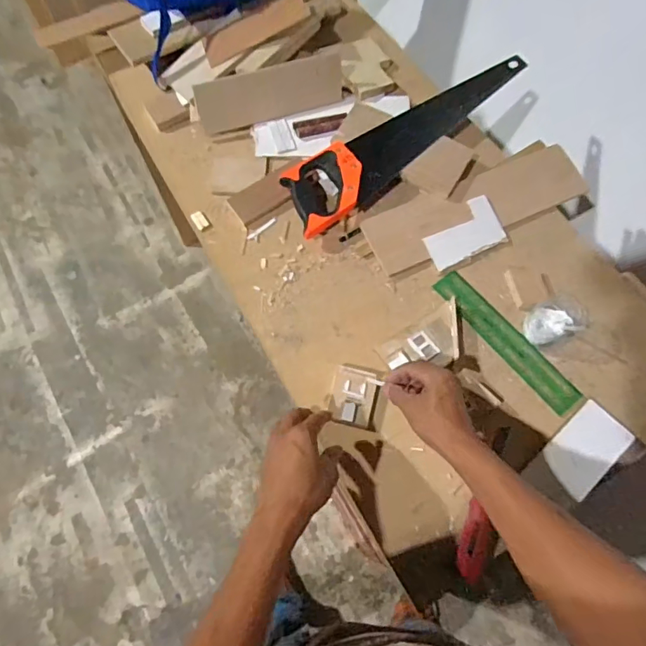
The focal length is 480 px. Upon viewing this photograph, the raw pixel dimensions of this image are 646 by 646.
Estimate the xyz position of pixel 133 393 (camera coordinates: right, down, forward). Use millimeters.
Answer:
(-611, 228, 1531)

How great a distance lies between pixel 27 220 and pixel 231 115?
1335mm

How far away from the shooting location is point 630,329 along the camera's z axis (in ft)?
2.35

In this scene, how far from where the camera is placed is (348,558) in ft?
4.41

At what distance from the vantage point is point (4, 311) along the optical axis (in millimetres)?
1649

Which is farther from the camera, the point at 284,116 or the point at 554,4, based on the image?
the point at 554,4

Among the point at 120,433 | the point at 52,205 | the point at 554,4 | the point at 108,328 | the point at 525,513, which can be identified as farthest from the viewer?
the point at 52,205

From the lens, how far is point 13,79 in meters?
2.04

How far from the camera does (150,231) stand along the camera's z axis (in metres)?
1.80

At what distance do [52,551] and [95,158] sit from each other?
1.45 meters

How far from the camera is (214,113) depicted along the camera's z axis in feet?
2.71

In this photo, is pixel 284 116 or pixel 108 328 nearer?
pixel 284 116

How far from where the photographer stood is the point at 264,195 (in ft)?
2.63

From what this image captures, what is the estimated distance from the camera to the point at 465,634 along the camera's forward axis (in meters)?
1.28

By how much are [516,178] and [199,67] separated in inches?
23.44

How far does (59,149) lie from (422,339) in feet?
6.11

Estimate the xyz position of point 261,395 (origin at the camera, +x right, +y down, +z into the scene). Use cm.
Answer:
(-20.0, 23.4, 153.2)

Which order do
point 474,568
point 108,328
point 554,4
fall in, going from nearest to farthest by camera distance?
point 474,568 → point 554,4 → point 108,328

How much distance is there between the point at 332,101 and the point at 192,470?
3.638ft

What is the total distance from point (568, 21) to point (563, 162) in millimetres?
556

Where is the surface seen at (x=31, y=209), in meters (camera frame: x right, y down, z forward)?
(-1.110, -0.434, 1.808)

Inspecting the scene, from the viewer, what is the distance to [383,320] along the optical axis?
2.413 ft
